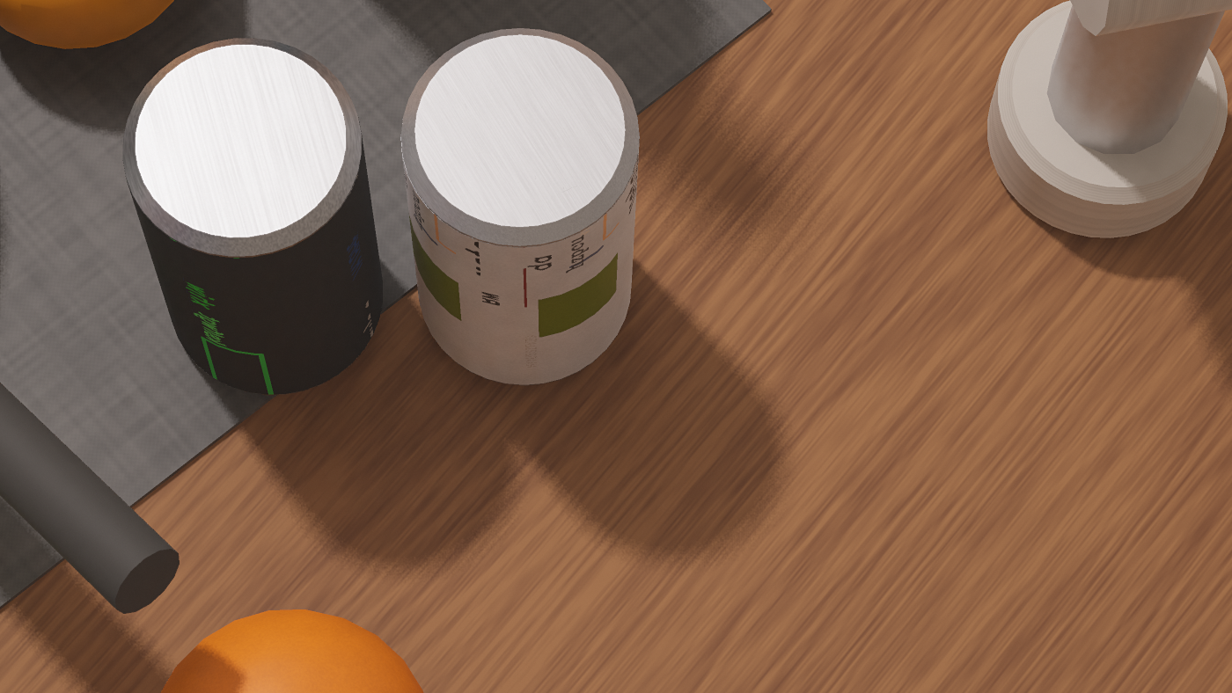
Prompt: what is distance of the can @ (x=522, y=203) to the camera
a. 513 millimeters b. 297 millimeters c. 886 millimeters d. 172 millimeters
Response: c

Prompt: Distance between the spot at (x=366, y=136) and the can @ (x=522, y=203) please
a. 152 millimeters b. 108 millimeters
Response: a

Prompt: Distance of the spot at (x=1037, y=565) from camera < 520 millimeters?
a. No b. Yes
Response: a

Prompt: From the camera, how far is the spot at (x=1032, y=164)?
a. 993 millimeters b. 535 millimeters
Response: a

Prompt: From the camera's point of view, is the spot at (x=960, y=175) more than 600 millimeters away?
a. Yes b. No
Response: a

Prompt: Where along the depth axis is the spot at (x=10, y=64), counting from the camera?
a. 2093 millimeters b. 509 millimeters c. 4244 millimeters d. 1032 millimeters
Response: d

